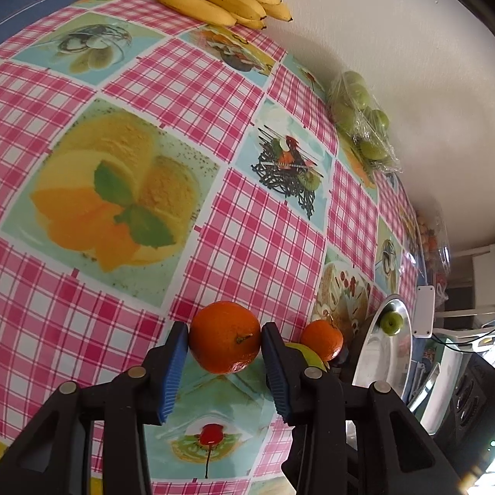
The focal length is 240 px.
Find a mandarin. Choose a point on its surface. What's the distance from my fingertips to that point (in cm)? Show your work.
Where the fingertips would meet: pixel (221, 327), depth ≈ 13.1 cm
Mandarin: pixel (224, 337), depth ≈ 11.2 cm
Forward = object depth − fingertip depth = 11.2 − 13.1 = -1.9 cm
Right of the fingertips ≈ 0.2 cm
Down from the fingertips ≈ 0.0 cm
Distance = √(forward² + right² + down²) = √((-1.9)² + 0.2² + 0.0²) = 1.9 cm
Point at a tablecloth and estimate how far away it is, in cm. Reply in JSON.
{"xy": [256, 244], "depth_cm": 18.2}
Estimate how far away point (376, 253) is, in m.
0.298
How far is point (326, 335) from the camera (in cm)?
17.3
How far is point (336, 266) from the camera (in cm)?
23.4
